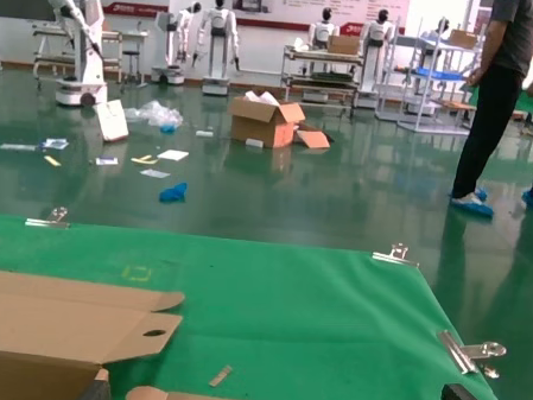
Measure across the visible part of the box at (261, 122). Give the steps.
Actual size ≈ 59.0 cm
Endpoints: (233, 120), (294, 126)
Size in pixels = sqrt((294 - 233)^2 + (126 - 120)^2) = 61 px
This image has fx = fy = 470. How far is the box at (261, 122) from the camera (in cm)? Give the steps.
Distance from the camera = focal length * actual size / size in pixels = 470 * 59.0 / 61 = 454.6 cm
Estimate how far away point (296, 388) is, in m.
0.481
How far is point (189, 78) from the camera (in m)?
6.659
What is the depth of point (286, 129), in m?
4.434
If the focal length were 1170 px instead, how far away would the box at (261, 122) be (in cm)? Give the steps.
Distance from the camera = focal length * actual size / size in pixels = 1170 * 59.0 / 61 = 1131.6 cm
